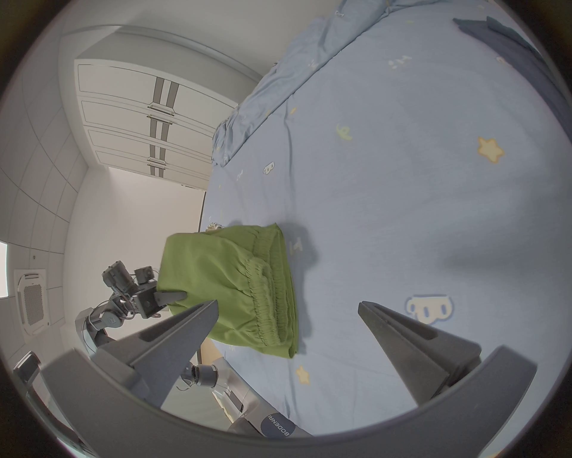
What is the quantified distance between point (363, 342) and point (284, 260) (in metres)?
0.174

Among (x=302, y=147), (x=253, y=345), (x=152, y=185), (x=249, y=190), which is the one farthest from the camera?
(x=152, y=185)

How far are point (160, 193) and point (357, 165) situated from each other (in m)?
3.157

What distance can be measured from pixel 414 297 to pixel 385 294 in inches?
1.35

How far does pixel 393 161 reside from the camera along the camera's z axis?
17.2 cm

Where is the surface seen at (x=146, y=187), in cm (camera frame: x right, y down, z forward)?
(-237.7, -72.4, 201.4)

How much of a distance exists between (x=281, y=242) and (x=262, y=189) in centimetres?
20.3

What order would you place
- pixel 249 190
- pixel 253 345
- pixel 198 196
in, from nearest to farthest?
1. pixel 253 345
2. pixel 249 190
3. pixel 198 196

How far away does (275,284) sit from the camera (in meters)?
0.243

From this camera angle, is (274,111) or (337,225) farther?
(274,111)

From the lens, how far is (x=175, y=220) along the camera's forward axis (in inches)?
99.47

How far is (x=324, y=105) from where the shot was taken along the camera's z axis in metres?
0.291

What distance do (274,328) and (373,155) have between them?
0.301 metres

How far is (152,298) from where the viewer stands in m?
0.218

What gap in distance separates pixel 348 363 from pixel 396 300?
0.371 ft

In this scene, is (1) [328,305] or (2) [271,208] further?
(2) [271,208]

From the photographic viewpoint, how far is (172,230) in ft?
8.139

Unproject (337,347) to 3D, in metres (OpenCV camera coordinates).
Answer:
(0.074, 0.169, 0.183)

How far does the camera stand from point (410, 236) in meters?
0.147

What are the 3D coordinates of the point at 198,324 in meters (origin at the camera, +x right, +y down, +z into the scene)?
(-0.048, 0.052, 0.069)

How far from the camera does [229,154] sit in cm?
73.8

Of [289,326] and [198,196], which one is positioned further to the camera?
[198,196]

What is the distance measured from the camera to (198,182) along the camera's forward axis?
196.5 centimetres
